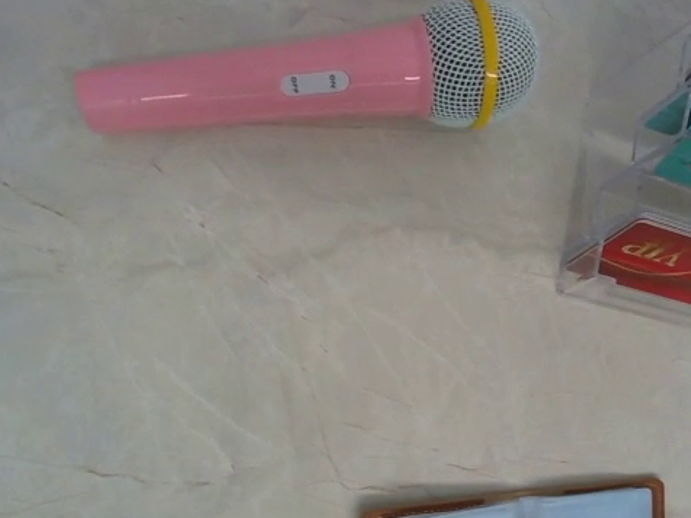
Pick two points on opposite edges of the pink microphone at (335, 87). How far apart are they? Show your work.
Physical span ≈ 16.9 cm
Edges: (112, 132), (537, 48)
Span in pixels = √((537 - 112)² + (132 - 48)²) = 433 px
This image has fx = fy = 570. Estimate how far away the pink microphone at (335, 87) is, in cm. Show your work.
Depth = focal length · physical span / span in pixels = 570 · 16.9 / 433 = 22.2 cm
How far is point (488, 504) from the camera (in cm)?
26.2
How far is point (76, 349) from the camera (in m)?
0.221
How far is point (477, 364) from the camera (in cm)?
26.8
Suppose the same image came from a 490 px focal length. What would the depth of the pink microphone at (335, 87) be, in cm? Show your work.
Depth = focal length · physical span / span in pixels = 490 · 16.9 / 433 = 19.1 cm
